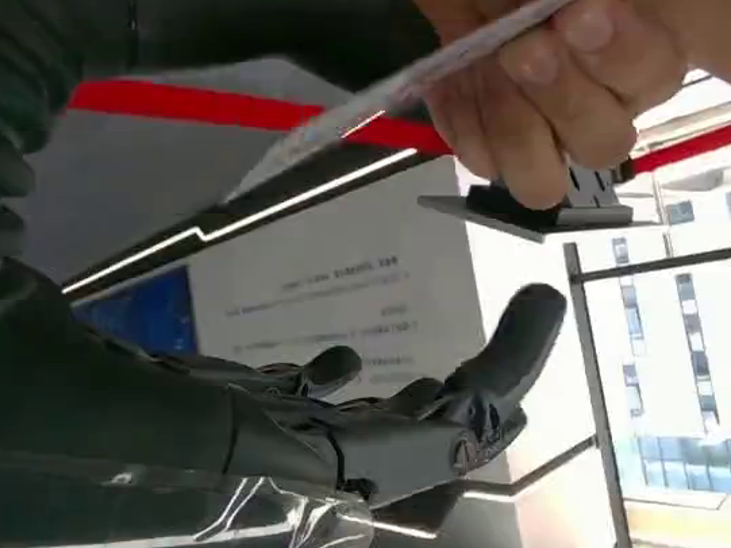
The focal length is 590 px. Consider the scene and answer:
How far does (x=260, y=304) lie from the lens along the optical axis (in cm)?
450.3

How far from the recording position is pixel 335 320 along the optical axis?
386.8 cm

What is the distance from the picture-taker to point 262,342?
4453mm

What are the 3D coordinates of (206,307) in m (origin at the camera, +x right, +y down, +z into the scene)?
(-1.320, 0.275, 5.065)

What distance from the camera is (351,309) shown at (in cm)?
375.8

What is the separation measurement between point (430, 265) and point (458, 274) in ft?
0.652

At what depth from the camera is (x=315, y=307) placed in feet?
13.199

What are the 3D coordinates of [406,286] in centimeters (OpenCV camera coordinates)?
(24.6, 7.4, 344.4)

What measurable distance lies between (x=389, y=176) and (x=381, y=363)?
1.143 metres

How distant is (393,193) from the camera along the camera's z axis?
3.533 metres

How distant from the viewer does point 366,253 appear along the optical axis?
367.9cm

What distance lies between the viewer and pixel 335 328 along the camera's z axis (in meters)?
3.867

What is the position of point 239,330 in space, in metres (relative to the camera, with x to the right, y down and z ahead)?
(-0.966, 0.436, 4.697)

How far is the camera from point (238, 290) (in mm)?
4715
